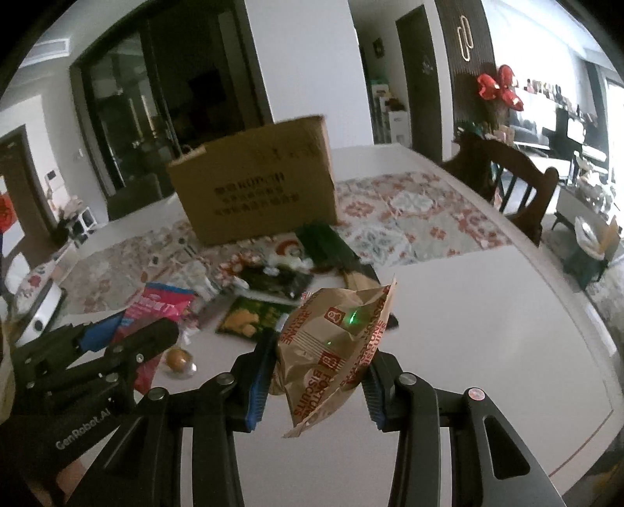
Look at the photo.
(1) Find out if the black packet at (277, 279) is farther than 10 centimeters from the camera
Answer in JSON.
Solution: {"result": true}
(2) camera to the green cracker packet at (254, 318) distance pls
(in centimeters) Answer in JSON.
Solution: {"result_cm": 22.4}
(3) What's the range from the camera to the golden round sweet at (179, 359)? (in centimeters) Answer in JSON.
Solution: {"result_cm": 19.8}
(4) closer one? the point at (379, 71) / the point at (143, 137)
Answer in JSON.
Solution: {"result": "point at (143, 137)"}
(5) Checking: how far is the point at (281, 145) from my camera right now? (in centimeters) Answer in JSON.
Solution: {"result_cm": 26.4}
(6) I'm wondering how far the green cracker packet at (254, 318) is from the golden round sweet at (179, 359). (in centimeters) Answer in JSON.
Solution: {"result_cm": 8.9}
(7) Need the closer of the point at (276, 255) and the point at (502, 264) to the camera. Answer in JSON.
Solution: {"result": "point at (502, 264)"}
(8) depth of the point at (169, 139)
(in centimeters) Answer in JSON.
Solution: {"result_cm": 130.6}
